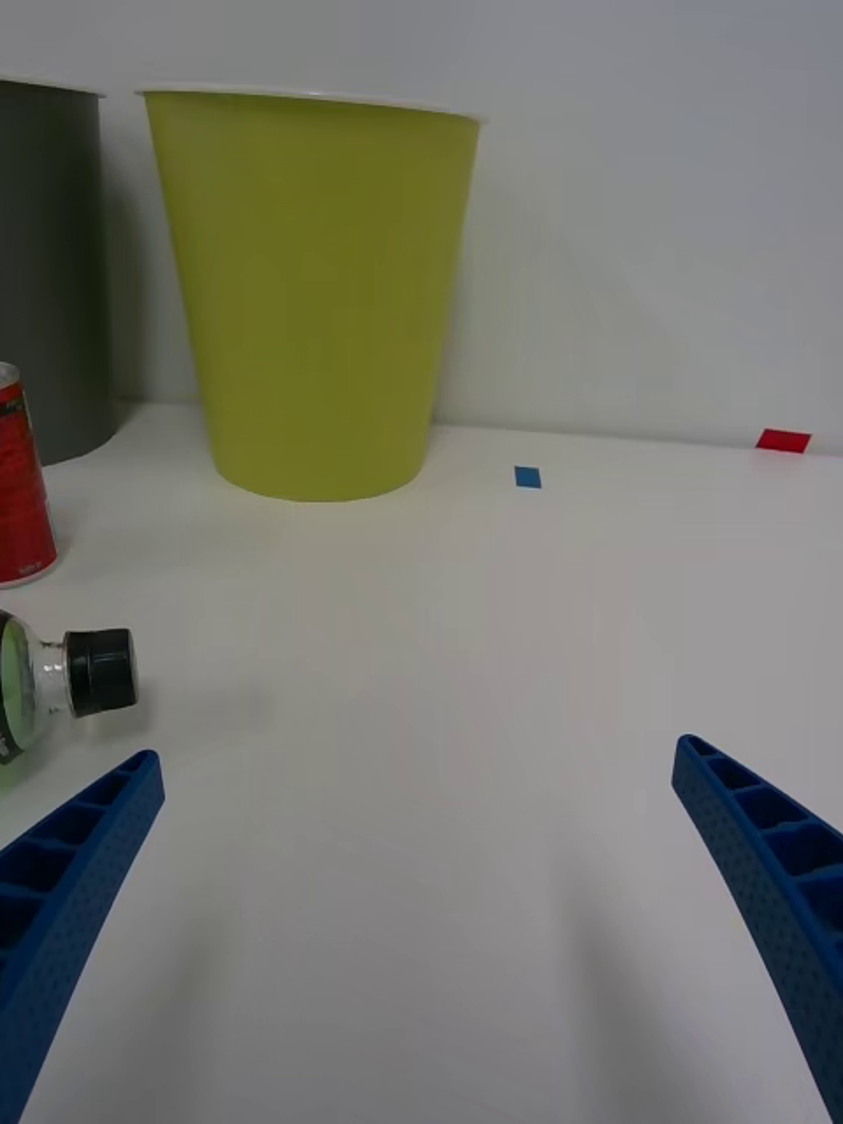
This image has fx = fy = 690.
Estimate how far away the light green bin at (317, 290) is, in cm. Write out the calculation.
Actual span ≈ 22.9 cm
Opposite edges: (280, 498), (311, 97)
Span in the image = sqrt((311 - 280)^2 + (498 - 97)^2) = 402 px
Depth = focal length * actual span / span in the image = 690 * 22.9 / 402 = 39.3 cm
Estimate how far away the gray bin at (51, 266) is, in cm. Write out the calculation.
Actual span ≈ 22.6 cm
Opposite edges: (43, 86), (60, 460)
Span in the image = sqrt((60 - 43)^2 + (460 - 86)^2) = 374 px
Depth = focal length * actual span / span in the image = 690 * 22.6 / 374 = 41.7 cm
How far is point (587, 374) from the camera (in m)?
0.591
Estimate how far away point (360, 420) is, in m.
0.440
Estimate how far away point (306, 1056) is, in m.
0.186
